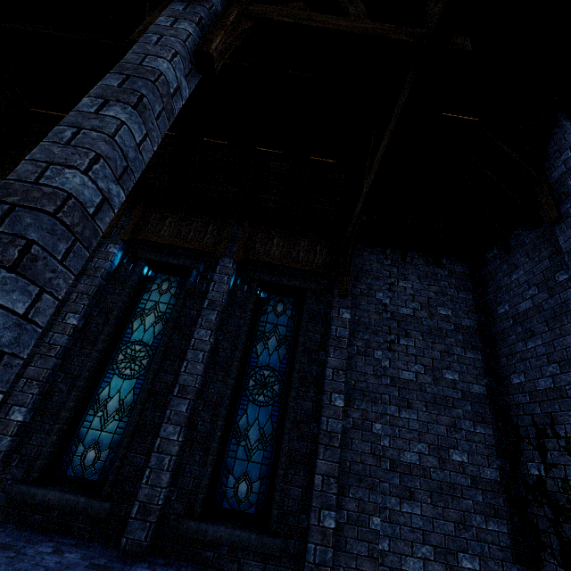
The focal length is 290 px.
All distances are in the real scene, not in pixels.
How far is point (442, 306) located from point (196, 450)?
6395 millimetres

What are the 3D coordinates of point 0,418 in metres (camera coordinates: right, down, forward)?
(-5.30, 2.48, 5.31)

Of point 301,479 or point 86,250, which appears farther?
point 301,479

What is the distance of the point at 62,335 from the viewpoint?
241 inches

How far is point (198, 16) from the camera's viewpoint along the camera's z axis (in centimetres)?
323

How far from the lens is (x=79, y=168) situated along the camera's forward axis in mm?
1993

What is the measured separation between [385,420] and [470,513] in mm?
1986

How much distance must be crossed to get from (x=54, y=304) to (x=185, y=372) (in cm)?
433

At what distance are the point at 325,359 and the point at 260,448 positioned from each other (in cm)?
225

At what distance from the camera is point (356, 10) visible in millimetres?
4062

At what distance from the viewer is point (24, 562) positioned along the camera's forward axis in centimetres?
382

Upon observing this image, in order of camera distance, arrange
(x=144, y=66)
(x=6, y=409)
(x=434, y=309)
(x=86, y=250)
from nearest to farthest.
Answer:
(x=86, y=250) → (x=144, y=66) → (x=6, y=409) → (x=434, y=309)

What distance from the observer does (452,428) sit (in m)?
5.77

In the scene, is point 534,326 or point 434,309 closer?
point 534,326

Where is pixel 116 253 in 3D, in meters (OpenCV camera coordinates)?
(-4.27, -0.80, 7.22)

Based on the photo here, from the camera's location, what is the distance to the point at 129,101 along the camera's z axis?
240cm

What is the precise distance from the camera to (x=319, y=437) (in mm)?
5500

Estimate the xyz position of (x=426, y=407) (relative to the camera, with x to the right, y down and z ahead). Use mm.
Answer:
(2922, 2533, 5938)

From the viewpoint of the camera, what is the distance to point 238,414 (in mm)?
6059

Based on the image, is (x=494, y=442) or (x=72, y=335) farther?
(x=72, y=335)

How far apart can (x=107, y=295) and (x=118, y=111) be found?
18.7ft

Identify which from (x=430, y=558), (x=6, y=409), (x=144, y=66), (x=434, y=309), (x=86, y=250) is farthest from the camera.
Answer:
(x=434, y=309)

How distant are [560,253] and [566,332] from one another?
1463mm
